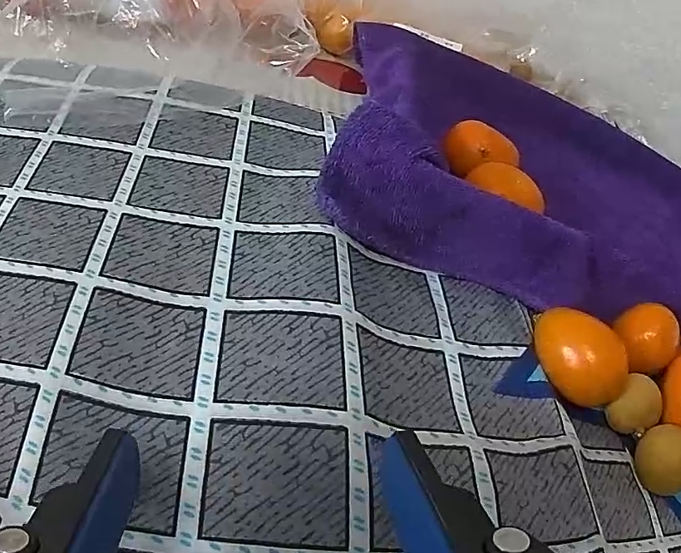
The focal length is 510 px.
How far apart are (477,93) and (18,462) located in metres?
0.345

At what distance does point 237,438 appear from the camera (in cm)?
12.7

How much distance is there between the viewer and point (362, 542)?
116 millimetres

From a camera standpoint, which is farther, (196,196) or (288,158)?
(288,158)

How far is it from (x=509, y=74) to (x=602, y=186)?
0.345 ft

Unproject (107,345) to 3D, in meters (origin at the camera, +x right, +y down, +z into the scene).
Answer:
(-0.066, 0.019, 0.135)

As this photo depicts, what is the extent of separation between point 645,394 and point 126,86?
0.264 meters

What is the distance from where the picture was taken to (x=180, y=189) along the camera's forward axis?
194 millimetres

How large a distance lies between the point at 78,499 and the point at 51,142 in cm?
17.0

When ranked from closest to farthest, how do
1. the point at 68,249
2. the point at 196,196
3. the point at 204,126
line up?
the point at 68,249, the point at 196,196, the point at 204,126

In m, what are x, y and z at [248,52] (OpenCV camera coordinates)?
(-0.046, -0.121, 0.254)

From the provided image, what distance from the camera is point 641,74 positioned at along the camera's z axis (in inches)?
16.12

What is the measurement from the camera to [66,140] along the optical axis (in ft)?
0.633

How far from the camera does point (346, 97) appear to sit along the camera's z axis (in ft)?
1.033

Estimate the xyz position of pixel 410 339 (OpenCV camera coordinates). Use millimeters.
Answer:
(25, 22, 177)

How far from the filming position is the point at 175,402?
0.429 ft

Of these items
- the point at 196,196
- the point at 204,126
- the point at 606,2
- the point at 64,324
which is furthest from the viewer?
the point at 606,2

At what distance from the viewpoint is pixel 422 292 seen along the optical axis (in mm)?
196

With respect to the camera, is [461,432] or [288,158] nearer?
[461,432]

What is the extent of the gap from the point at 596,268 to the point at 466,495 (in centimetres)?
14.4

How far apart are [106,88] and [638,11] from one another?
0.501 meters

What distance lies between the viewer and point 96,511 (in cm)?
7.5

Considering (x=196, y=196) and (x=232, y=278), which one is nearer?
(x=232, y=278)
